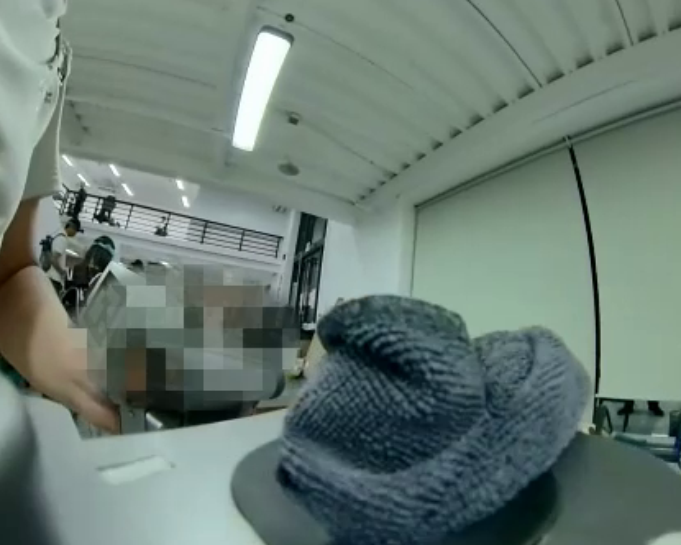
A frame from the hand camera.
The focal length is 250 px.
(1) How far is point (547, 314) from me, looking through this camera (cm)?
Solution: Maybe 131 cm.
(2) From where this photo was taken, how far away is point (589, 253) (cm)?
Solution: It's roughly 107 cm from the lens.
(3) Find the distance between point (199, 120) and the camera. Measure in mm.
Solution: 2234 mm or so.
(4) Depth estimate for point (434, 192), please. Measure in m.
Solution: Estimated at 2.46 m.
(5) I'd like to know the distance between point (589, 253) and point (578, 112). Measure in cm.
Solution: Approximately 100 cm.
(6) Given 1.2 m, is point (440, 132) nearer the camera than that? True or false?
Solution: false
